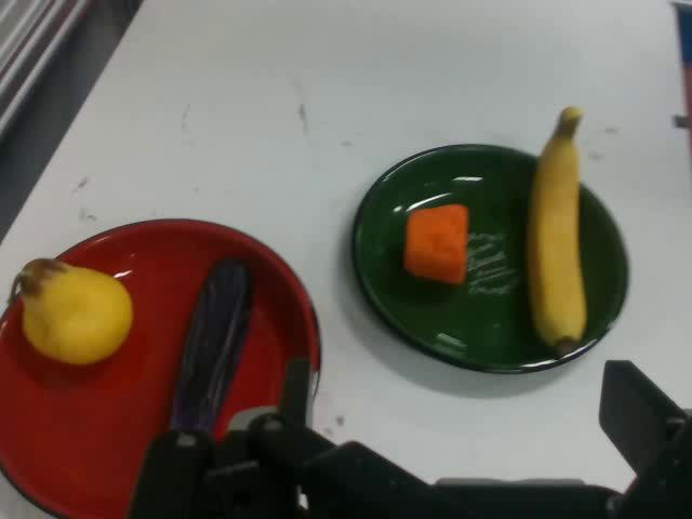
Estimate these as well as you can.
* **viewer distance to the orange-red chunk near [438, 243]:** 49.0 cm
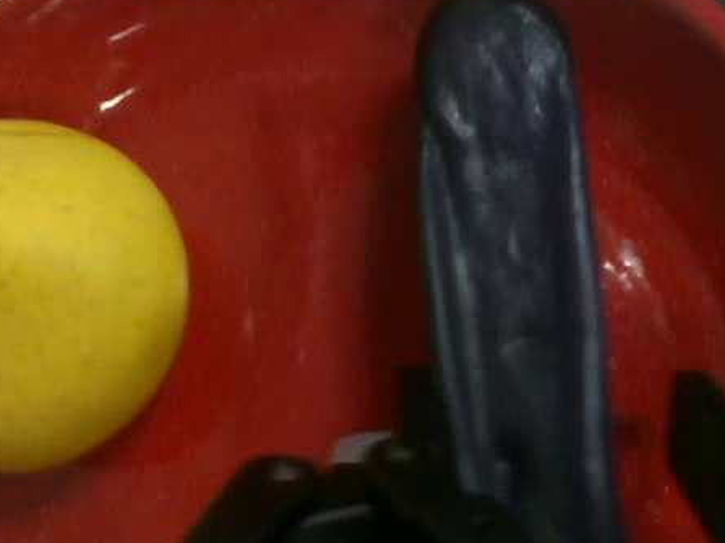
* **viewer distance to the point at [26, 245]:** 17.2 cm
